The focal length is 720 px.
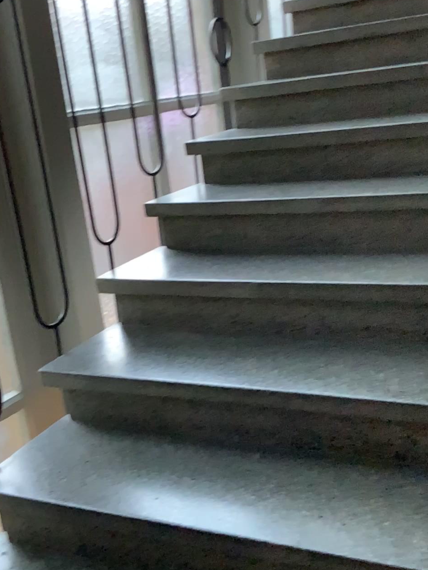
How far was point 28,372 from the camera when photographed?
2399 mm

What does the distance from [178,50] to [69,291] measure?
933 mm

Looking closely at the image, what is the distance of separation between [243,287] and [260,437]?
415 millimetres

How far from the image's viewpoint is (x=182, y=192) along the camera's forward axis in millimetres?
2534

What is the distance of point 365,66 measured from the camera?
2.71 meters

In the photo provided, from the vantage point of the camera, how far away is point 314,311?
188cm

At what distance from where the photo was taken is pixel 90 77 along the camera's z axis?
2234mm

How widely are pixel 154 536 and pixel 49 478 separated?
313 millimetres

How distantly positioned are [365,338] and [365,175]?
59 cm

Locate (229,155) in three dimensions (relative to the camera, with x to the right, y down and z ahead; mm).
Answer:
(53, -444, 2466)

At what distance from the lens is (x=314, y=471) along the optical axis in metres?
1.54

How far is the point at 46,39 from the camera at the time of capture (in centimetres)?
222

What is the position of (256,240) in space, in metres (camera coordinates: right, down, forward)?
(0.13, -0.14, 2.22)

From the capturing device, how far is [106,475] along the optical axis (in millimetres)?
1630

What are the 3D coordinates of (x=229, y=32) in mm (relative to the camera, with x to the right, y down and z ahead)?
(61, -988, 2821)

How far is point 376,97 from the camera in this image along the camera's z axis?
100 inches

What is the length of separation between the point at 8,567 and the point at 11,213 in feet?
3.82

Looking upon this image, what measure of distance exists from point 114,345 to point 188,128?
4.41 ft
